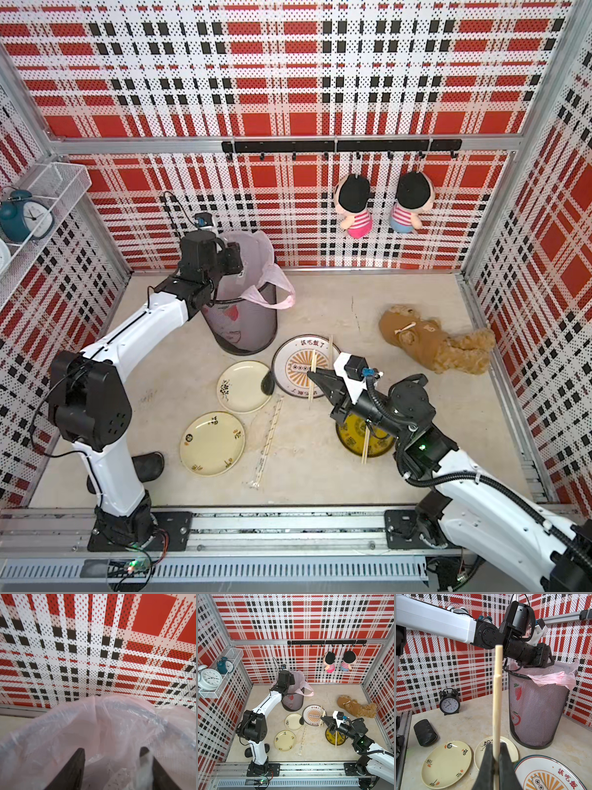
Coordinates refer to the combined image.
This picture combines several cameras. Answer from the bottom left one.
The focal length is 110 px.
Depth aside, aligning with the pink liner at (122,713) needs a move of 1.3 cm right and 0.6 cm up.
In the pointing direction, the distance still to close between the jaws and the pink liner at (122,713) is 4.5 cm.
